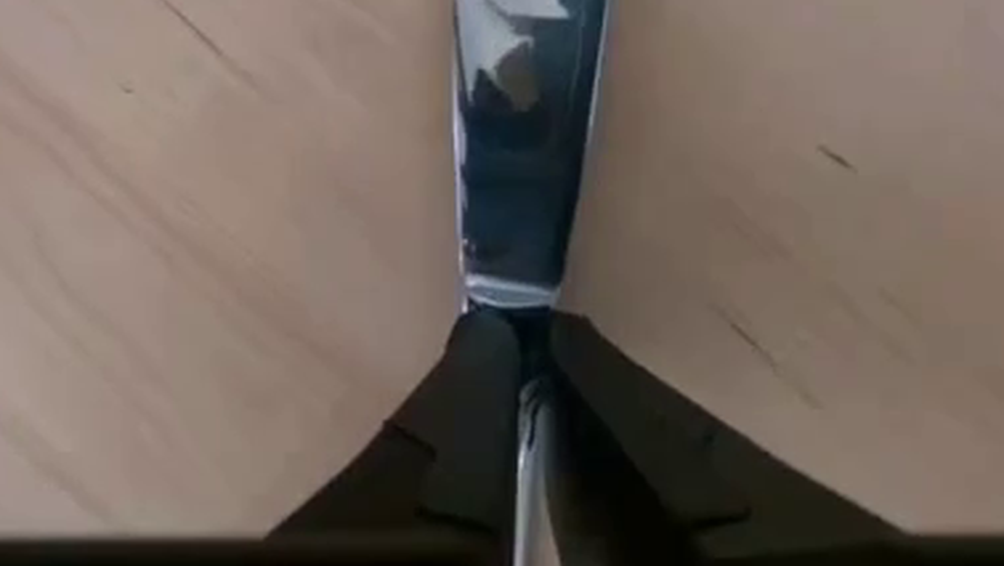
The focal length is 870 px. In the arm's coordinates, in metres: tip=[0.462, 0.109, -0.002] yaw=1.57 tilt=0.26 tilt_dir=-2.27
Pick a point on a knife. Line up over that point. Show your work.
Knife: at (535, 25)
Where the gripper would land: (541, 345)
Offset right in the picture ≈ -0.001 m
Offset up in the picture ≈ 0.041 m
Picture right, in the arm's axes = (cos(yaw), sin(yaw)) = (cos(1.57), sin(1.57)) = (0.001, 1.000)
Picture up, in the arm's axes = (-sin(yaw), cos(yaw)) = (-1.000, 0.001)
Move = offset right × picture right + offset up × picture up = -0.001 × (0.001, 1.000) + 0.041 × (-1.000, 0.001) = (-0.041, -0.001) m
Goal = tip + move = (0.462, 0.109) + (-0.041, -0.001) = (0.421, 0.108) m
Distance to move = √((-0.041)² + (-0.001)²) = 0.041 m
Lined up to begin with (within 0.02 m)? 0.041 ≥ 0.02, so no
